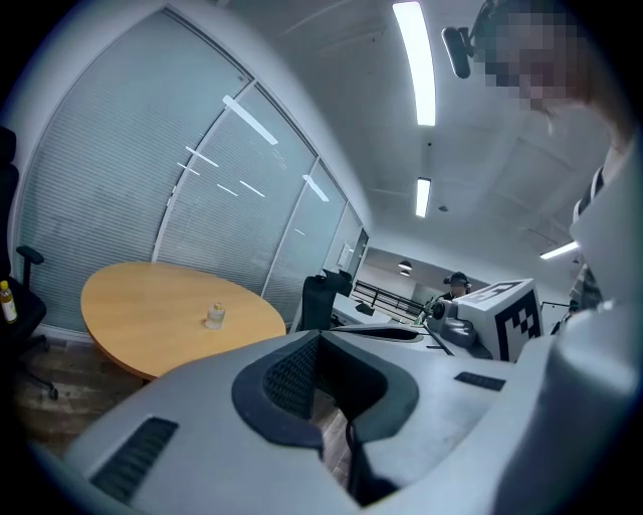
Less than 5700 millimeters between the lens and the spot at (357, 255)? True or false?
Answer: True.
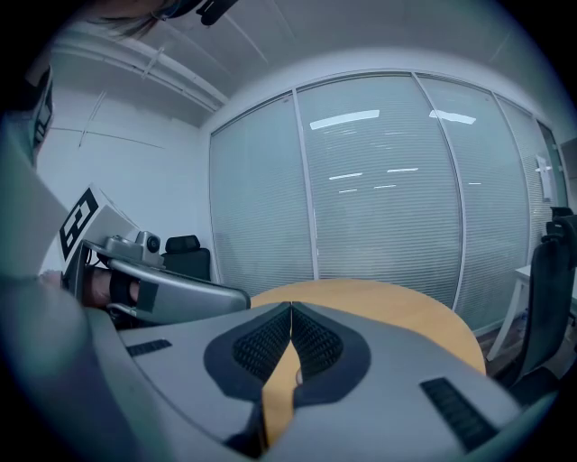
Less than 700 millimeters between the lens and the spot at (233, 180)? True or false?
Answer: False.
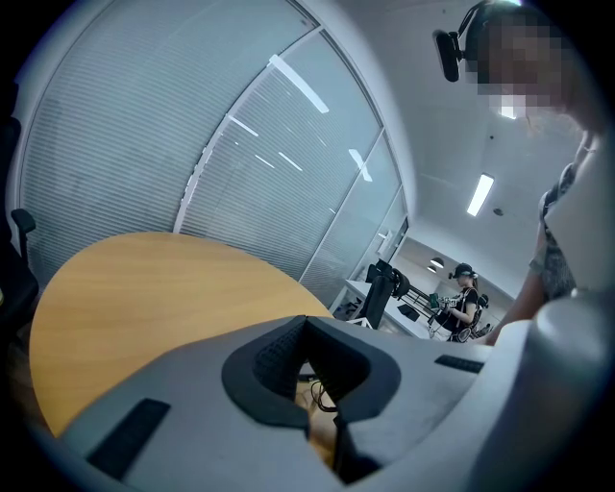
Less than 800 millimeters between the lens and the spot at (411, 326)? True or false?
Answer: False.
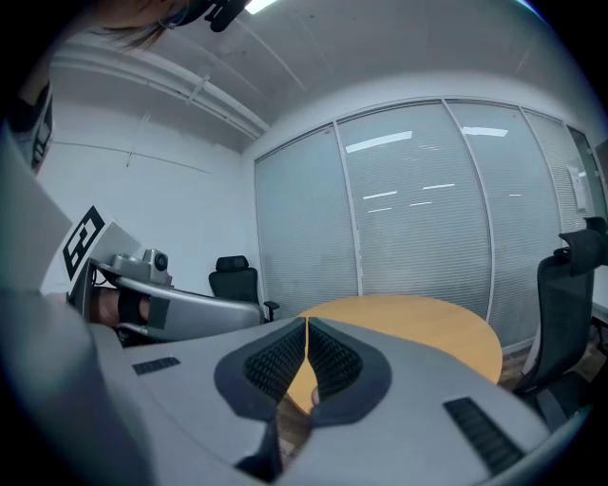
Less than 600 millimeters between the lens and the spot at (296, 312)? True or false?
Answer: False.
